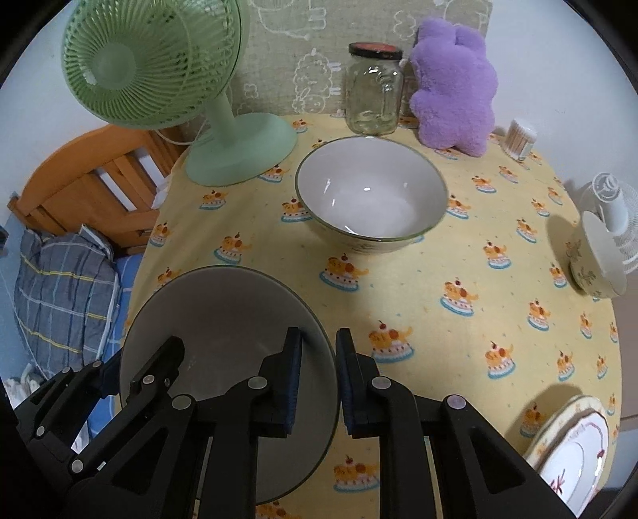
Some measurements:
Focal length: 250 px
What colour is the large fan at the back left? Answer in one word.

Green

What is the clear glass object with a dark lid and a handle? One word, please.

Jar

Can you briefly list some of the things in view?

Fans, bowls, plates, a jar, a plush toy, a chair

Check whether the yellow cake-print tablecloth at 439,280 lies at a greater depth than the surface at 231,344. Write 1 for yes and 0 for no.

1

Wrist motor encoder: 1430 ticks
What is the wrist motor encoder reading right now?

The wrist motor encoder reads 1430 ticks.

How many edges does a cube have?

A cube has twelve edges.

